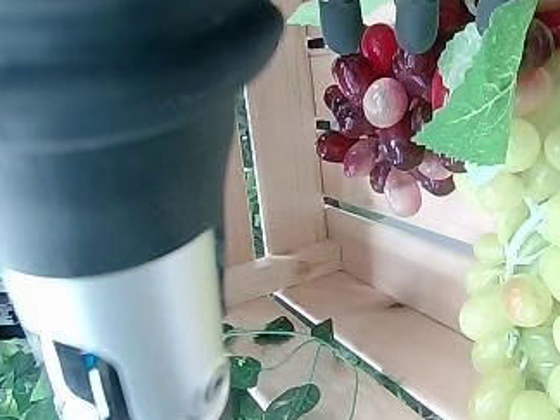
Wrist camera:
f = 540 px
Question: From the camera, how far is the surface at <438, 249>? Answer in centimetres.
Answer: 42.0 cm

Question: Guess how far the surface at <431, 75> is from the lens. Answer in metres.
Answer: 0.211 m

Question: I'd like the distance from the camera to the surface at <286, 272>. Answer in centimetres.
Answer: 56.1 cm

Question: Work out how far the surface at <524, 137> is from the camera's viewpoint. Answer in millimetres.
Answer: 192 mm

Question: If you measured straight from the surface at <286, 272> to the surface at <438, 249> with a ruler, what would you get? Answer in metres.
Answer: 0.186 m

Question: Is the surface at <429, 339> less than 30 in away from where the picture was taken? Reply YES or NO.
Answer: YES

